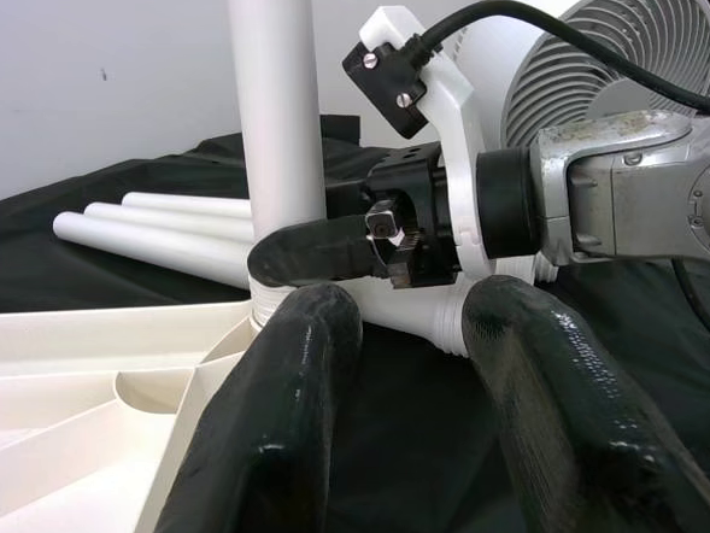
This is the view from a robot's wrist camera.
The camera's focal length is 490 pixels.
Q: The surface at (x=500, y=66) or the surface at (x=160, y=253), farther from camera?
A: The surface at (x=500, y=66)
Q: distance from the surface at (x=160, y=253) to the surface at (x=522, y=52)?
A: ~376 mm
Q: Given the surface at (x=522, y=52) and the surface at (x=452, y=263), return the one farther from the camera.
A: The surface at (x=522, y=52)
Q: The surface at (x=158, y=311) is less than 100 mm from camera, true? Answer yes or no.
A: No
Q: Give me the range from the camera to the surface at (x=299, y=367).
A: ~67 mm
Q: Straight-line distance, the surface at (x=452, y=263) to the surface at (x=158, y=311)?
A: ~172 mm
